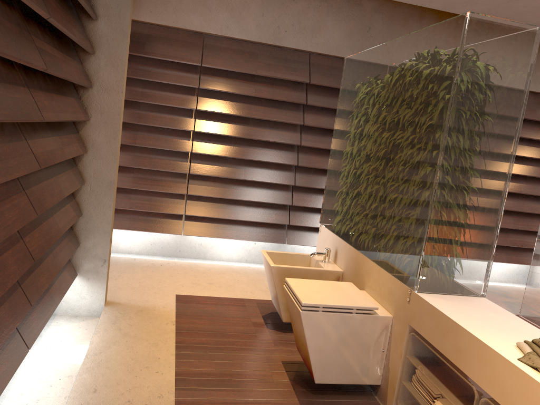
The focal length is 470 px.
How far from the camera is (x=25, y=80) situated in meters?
1.77

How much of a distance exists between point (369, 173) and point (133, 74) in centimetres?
234

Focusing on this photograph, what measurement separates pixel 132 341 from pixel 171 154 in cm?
204

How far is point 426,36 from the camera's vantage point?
7.26ft

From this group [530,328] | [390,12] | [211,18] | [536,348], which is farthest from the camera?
[390,12]

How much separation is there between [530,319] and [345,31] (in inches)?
114

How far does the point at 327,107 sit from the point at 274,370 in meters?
2.63

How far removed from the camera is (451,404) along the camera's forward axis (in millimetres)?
1757

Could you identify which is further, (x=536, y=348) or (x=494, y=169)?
(x=494, y=169)

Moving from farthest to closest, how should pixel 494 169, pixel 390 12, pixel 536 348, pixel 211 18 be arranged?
pixel 390 12 > pixel 211 18 > pixel 494 169 > pixel 536 348

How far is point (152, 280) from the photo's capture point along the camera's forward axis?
11.6 ft

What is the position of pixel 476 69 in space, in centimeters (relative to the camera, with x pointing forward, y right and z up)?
(194, 86, 55)

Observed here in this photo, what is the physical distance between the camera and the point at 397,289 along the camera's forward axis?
7.33ft

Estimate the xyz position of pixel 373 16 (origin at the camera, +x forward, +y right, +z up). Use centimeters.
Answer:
(434, 96, 173)

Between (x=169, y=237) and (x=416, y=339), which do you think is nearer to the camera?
(x=416, y=339)

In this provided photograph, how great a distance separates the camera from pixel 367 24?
4339 mm

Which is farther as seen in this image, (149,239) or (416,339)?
(149,239)

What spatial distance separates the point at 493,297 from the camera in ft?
14.3

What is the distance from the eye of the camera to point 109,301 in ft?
9.96

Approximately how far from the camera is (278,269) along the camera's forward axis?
284cm

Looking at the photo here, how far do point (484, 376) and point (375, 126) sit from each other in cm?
149

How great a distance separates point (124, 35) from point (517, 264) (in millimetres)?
4698

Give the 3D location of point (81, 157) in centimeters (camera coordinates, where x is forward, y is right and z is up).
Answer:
(278, -112, 26)
